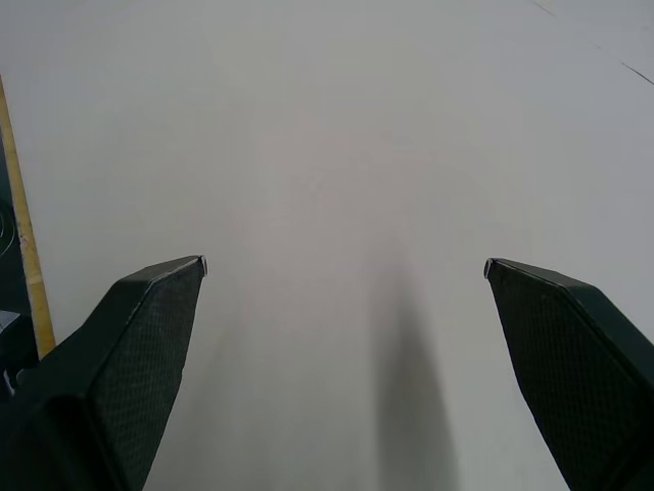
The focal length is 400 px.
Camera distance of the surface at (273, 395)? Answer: 10.9 centimeters.
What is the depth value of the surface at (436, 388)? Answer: 11.8 centimeters.
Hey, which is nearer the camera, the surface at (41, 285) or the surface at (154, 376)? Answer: The surface at (154, 376).
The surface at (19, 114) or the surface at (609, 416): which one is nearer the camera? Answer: The surface at (609, 416).
